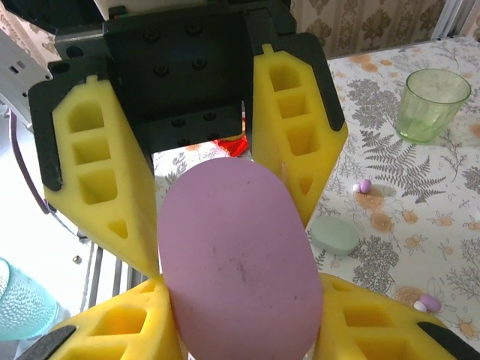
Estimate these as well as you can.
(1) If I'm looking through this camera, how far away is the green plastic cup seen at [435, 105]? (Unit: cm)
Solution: Approx. 39.4 cm.
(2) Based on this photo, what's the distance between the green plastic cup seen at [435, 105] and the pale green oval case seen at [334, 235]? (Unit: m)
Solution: Approx. 0.227 m.
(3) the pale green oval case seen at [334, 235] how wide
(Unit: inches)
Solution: Approx. 2.1 in.
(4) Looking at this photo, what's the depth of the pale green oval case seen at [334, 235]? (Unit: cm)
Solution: Approx. 36.5 cm.
